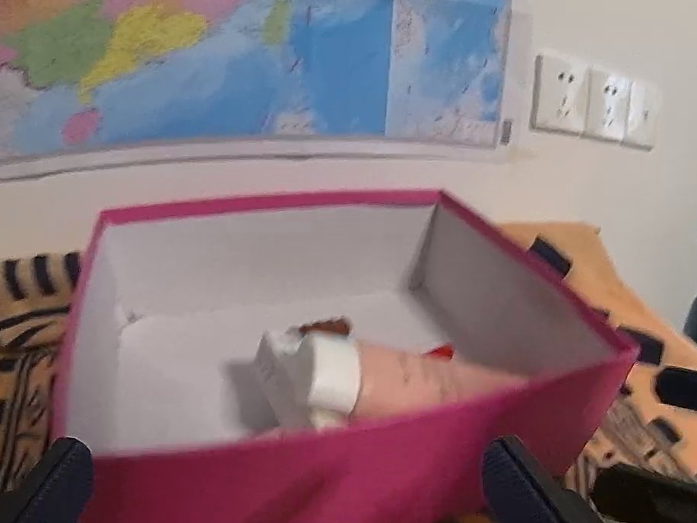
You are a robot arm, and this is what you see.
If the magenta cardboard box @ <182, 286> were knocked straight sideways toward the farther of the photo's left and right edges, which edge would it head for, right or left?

right

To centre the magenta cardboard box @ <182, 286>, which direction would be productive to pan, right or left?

left

